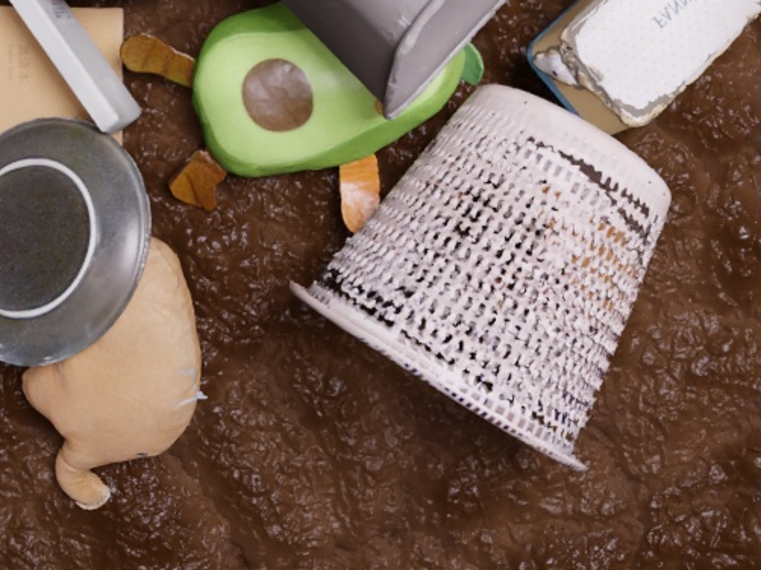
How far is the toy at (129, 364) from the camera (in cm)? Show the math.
Opposite edges: (156, 238), (88, 509)
Physical size ≈ 20.5 cm
Size in pixels = √((156 − 88)² + (509 − 238)²) = 279 px
Focal length ≈ 1390 px
Depth = focal length × physical size / size in pixels = 1390 × 20.5 / 279 = 102.1 cm
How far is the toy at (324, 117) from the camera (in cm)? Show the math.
Opposite edges: (122, 46), (453, 94)
Physical size ≈ 23.5 cm
Size in pixels = √((453 − 122)² + (94 − 46)²) = 334 px
Depth = focal length × physical size / size in pixels = 1390 × 23.5 / 334 = 97.8 cm
